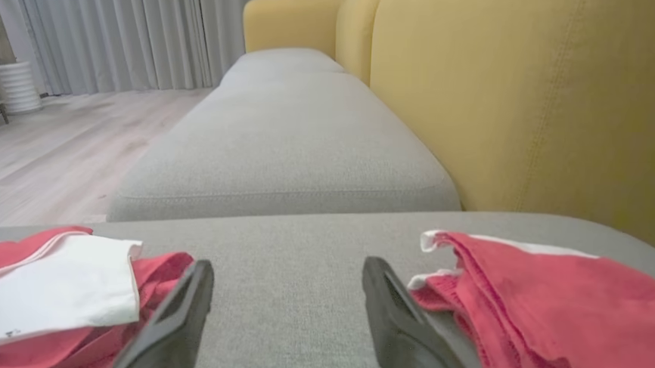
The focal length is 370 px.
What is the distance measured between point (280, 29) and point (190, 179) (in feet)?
7.805

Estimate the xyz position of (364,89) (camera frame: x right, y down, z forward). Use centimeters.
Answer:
(10.7, -27.7, 118.5)

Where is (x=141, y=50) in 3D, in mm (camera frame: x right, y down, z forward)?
(-1705, -1226, 3418)

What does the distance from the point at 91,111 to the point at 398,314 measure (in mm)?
3258

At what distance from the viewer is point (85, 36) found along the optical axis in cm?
332.2

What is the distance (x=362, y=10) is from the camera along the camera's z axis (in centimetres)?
161.7

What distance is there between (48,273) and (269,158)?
0.410 metres

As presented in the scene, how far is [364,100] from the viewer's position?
3.221ft

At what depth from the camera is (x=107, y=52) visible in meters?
3.392

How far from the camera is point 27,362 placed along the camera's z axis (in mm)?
158

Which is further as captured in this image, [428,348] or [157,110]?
[157,110]

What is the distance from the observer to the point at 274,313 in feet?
0.767

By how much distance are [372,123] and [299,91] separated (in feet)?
1.219

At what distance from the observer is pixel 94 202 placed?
1.273 metres

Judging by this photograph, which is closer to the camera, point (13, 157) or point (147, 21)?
point (13, 157)

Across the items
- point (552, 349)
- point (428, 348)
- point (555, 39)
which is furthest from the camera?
point (555, 39)

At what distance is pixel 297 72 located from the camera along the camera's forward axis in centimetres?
143.0
